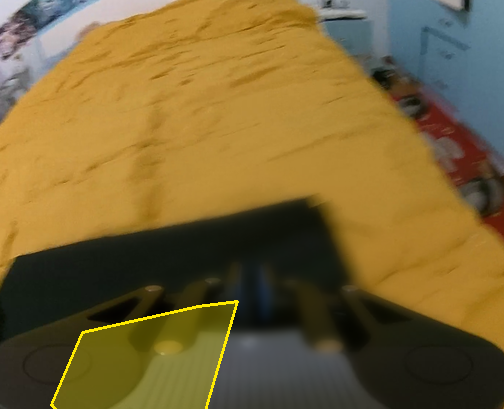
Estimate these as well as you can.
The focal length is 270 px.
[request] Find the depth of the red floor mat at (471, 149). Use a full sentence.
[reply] The distance between the lens and the red floor mat at (471, 149) is 38.0 in.
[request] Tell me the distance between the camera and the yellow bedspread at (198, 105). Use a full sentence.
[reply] In this image, the depth of the yellow bedspread at (198, 105) is roughly 19.2 in.
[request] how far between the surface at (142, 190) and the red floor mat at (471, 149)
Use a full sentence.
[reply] A string stretched from the surface at (142, 190) to the red floor mat at (471, 149) would measure 54.3 in.
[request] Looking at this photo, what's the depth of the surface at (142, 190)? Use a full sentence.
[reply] Seen from the camera, the surface at (142, 190) lies at a depth of 13.0 in.
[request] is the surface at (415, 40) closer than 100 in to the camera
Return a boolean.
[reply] true
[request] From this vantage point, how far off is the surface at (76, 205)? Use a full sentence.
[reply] The estimated depth of the surface at (76, 205) from the camera is 13.6 in.
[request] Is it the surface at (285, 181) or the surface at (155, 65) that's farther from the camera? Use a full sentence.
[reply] Of the surface at (285, 181) and the surface at (155, 65), the more remote from the camera is the surface at (155, 65).
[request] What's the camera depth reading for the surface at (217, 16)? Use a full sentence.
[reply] The distance between the lens and the surface at (217, 16) is 34.4 in.
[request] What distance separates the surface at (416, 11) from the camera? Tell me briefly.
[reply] The surface at (416, 11) sits 40.6 in from the camera.
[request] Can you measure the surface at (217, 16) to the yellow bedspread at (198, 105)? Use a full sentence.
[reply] The distance from the surface at (217, 16) to the yellow bedspread at (198, 105) is 26.5 in.
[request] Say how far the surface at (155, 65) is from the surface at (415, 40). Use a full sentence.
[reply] The direct distance between the surface at (155, 65) and the surface at (415, 40) works out to 57.9 in.
